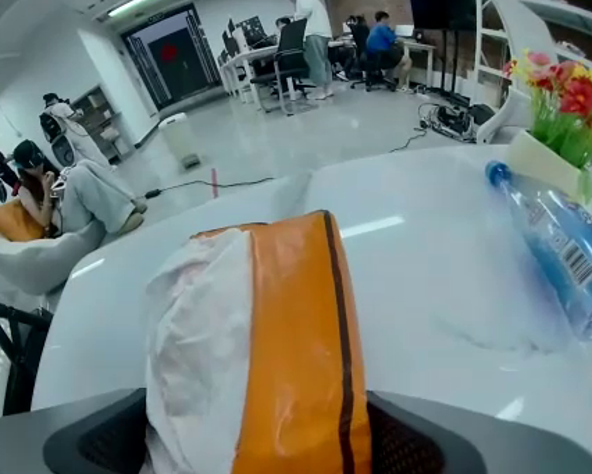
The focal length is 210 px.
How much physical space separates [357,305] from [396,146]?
1510 mm

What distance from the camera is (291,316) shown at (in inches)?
3.18

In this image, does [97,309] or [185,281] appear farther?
[97,309]

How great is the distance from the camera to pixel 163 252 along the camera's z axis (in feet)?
0.661

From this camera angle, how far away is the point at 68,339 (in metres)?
0.124

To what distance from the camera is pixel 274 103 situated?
8.809 ft

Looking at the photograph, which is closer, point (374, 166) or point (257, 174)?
point (374, 166)

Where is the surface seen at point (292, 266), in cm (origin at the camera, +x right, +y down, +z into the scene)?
(-0.1, 1.3, 9.4)

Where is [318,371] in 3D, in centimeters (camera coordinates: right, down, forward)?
(1.1, 5.0, 6.9)

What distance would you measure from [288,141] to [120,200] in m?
1.236

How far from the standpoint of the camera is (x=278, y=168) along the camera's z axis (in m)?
1.275

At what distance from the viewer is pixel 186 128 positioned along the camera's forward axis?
1.385 m

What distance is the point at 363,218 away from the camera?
205 millimetres

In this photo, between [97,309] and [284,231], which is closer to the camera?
[284,231]

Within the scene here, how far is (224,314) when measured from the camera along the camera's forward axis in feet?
0.245

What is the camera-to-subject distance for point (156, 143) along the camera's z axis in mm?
2700

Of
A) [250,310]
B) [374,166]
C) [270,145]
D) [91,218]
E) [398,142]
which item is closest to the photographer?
[250,310]

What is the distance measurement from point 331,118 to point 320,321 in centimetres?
217.0

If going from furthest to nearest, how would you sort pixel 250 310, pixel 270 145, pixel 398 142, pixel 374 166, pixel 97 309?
1. pixel 270 145
2. pixel 398 142
3. pixel 374 166
4. pixel 97 309
5. pixel 250 310

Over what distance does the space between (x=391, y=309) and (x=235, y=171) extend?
137.0 cm

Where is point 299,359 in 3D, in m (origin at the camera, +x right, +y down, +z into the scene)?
(0.003, 0.046, 0.071)

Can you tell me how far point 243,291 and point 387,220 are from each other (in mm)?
164

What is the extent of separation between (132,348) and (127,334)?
0.71 inches
